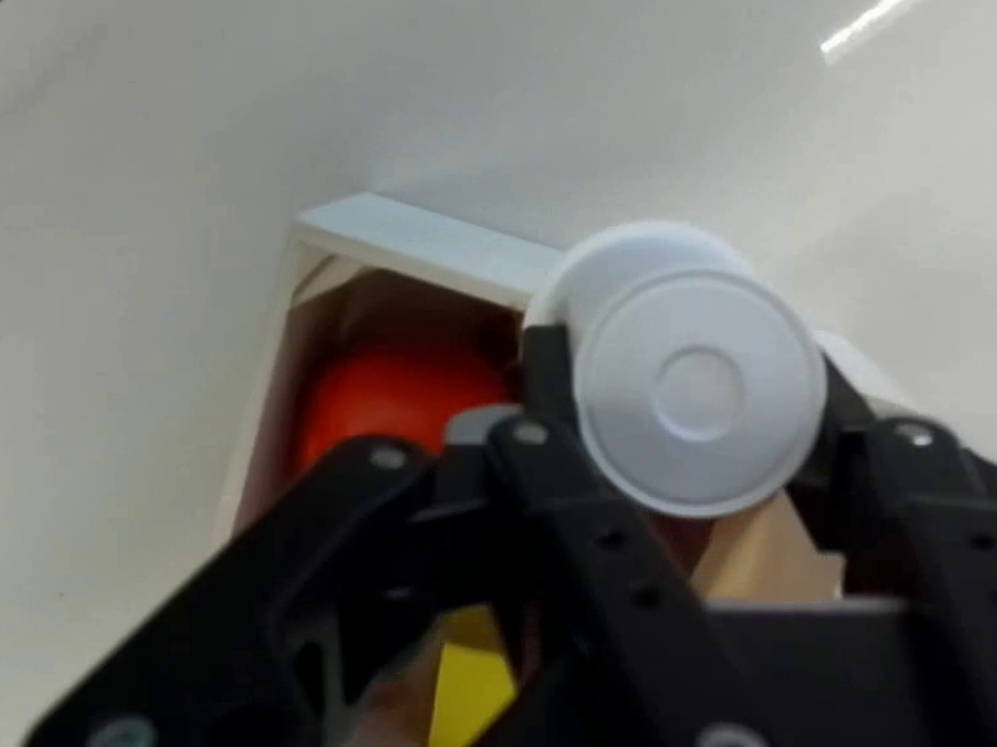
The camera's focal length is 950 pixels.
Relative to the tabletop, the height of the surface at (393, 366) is 3.8 cm.
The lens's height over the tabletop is 25.1 cm.
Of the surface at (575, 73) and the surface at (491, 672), the surface at (491, 672) is higher.
